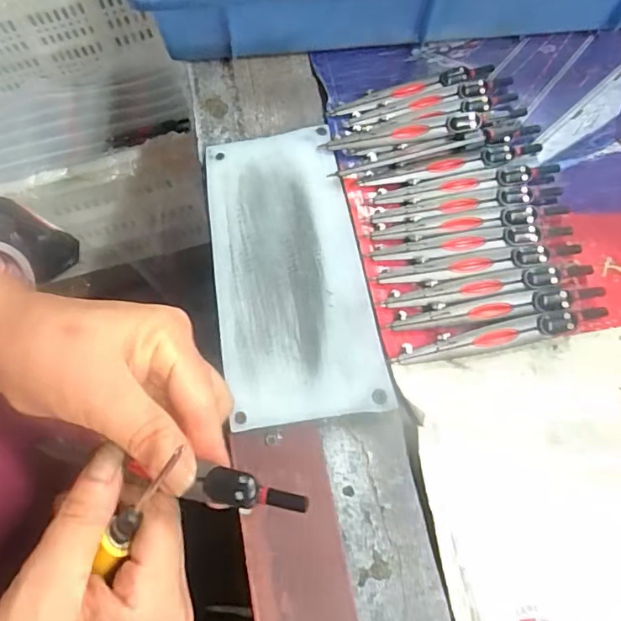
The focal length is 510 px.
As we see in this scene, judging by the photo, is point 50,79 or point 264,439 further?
point 50,79

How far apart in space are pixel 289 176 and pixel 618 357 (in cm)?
22.7

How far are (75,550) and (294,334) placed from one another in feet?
0.503

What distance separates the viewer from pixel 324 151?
0.357 metres

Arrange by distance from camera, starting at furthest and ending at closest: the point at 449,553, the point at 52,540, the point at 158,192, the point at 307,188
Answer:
the point at 158,192 → the point at 307,188 → the point at 449,553 → the point at 52,540

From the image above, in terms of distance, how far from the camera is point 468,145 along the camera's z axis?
352mm

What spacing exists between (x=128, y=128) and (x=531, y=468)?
0.696 m

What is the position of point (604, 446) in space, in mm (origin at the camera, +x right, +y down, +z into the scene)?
(157, 69, 311)

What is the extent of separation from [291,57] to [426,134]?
133 millimetres

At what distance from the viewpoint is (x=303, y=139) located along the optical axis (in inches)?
14.17

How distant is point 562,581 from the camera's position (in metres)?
0.291

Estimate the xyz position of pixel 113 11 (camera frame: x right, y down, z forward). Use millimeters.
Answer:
(-297, -452, 688)

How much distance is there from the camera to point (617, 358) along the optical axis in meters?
0.325

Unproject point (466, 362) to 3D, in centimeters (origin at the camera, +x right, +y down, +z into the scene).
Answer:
(8.9, 2.6, 31.9)

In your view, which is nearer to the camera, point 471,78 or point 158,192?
point 471,78

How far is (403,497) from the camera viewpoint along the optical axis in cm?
30.0

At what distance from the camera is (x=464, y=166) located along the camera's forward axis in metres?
0.354

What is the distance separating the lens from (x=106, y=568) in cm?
22.5

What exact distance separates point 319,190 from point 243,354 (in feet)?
0.401

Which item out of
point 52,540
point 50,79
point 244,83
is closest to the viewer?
point 52,540

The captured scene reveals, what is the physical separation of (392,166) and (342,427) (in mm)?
174

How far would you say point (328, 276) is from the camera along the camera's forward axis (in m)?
0.328

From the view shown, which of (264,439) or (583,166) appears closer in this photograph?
(264,439)
